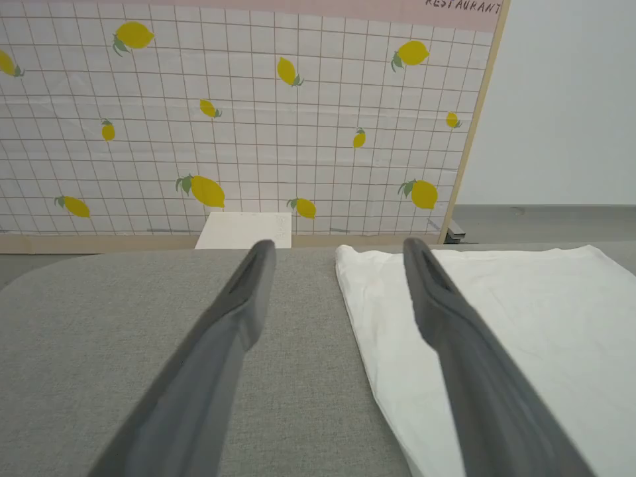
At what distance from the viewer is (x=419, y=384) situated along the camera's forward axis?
0.246m

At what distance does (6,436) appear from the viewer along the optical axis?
8.41 inches

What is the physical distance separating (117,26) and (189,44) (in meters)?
0.141

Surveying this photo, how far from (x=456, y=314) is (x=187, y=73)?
0.792 meters

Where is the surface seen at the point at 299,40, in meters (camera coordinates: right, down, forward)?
(-0.039, -0.427, 0.684)

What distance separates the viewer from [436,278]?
106mm

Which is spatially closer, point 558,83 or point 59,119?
point 59,119

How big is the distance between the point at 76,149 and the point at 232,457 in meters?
0.851

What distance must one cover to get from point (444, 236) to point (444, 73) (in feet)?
1.570

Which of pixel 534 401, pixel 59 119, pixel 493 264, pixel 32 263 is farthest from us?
pixel 32 263

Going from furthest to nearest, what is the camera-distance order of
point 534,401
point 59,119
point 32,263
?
point 32,263 > point 59,119 > point 534,401

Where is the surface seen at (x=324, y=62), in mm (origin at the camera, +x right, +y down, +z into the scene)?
(16, -393, 713)

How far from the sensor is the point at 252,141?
798mm

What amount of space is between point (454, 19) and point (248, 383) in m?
0.814

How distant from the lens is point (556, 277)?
366 millimetres

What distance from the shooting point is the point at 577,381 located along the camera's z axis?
25.0 centimetres

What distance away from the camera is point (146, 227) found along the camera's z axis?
2.987 feet

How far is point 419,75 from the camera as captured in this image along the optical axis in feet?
2.438

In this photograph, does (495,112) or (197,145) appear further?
(495,112)

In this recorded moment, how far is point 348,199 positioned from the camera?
2.982 ft

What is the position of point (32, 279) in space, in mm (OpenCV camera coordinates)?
(-316, 45, 360)

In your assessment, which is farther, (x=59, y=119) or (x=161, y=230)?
(x=161, y=230)

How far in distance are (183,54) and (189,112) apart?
0.401 feet
